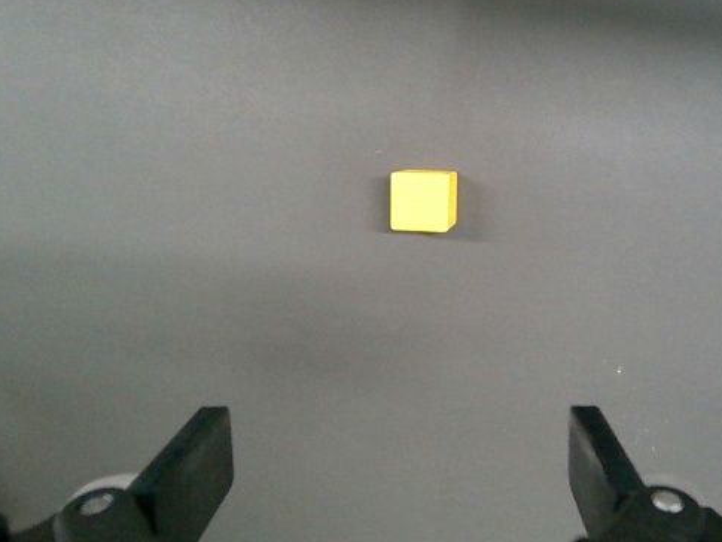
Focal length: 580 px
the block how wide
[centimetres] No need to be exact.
6
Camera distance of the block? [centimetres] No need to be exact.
49
